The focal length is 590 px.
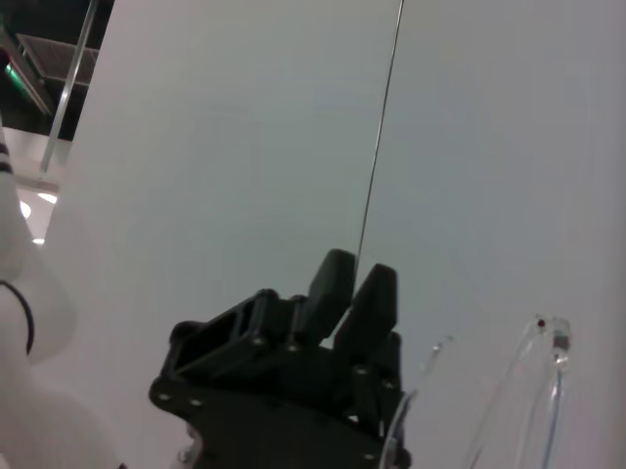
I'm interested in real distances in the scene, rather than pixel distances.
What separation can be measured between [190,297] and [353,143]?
0.308 m

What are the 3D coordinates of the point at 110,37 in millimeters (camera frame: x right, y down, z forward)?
(-291, -277, 830)

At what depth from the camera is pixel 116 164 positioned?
0.792 meters

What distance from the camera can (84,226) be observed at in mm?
770

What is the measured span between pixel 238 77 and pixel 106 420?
48.1 centimetres

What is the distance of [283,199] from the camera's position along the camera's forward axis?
0.804 meters

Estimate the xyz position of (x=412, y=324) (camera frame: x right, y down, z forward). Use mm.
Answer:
(122, 117, 781)

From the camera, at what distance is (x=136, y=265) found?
76.5 centimetres

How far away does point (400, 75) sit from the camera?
2.821 feet

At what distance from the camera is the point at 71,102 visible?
2235mm

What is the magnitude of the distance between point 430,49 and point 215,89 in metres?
0.319

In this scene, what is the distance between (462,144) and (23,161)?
1.873 m

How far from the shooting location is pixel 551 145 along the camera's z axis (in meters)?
0.855

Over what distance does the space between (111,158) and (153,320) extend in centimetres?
22.5

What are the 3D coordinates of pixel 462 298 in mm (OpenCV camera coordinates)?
(191, 83, 795)

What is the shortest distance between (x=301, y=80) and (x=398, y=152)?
17.2 cm

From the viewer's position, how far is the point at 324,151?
825 millimetres

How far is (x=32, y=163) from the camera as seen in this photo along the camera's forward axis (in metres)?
2.198
